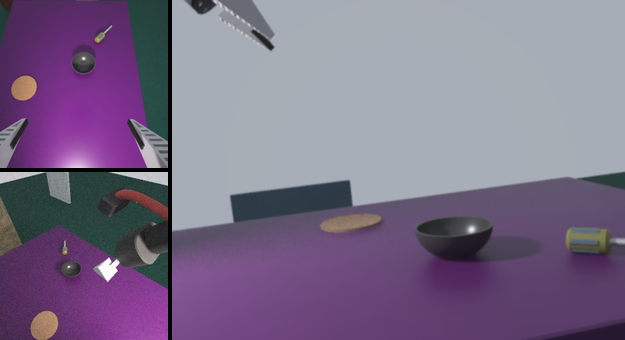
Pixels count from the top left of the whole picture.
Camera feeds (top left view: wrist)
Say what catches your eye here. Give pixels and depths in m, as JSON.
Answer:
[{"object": "coaster", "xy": [24, 88], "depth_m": 0.351}, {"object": "bowl", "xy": [83, 63], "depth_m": 0.380}, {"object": "screwdriver", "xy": [101, 35], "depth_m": 0.385}]

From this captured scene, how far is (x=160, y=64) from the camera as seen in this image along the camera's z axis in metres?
1.349

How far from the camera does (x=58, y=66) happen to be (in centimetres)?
37.8

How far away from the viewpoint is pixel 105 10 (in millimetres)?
445

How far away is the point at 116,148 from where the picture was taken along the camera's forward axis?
1.069 ft

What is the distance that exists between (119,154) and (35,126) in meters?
0.274

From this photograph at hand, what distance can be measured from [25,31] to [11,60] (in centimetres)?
14.0

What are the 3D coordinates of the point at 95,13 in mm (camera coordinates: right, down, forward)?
(51, -325, 440)

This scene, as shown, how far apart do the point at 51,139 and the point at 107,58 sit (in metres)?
0.338

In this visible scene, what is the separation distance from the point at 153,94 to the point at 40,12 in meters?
1.393

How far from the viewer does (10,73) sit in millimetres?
365

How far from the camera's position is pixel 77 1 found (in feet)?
1.488

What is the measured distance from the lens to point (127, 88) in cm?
36.8

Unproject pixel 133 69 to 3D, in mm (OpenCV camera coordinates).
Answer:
(185, -58, 385)

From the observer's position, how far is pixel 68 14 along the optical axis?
1.423ft
